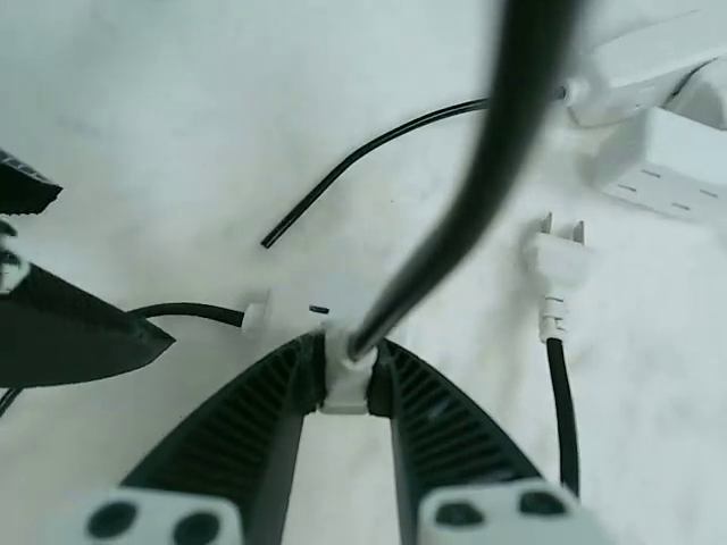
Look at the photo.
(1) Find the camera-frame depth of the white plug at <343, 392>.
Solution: Its depth is about 12.8cm.
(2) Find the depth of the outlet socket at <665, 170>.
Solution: Its depth is about 16.7cm.
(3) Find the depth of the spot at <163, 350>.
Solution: Its depth is about 15.2cm.
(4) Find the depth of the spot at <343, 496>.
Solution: Its depth is about 16.2cm.
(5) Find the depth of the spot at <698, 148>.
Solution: Its depth is about 16.8cm.
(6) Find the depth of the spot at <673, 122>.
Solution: Its depth is about 17.0cm.
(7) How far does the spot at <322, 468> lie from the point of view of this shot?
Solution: I'd say 16.4cm.
